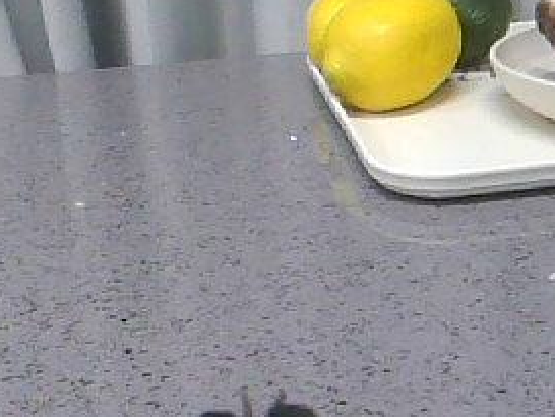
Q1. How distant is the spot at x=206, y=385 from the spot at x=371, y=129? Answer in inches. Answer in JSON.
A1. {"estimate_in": 9.7}

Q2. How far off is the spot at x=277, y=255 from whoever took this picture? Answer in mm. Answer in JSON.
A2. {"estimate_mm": 380}

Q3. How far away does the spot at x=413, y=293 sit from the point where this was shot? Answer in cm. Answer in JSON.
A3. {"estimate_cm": 33.8}

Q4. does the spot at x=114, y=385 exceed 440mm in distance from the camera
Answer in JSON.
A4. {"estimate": false}

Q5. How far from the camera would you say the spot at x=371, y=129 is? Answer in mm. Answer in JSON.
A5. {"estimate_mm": 511}

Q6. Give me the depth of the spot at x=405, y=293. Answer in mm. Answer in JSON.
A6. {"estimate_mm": 339}

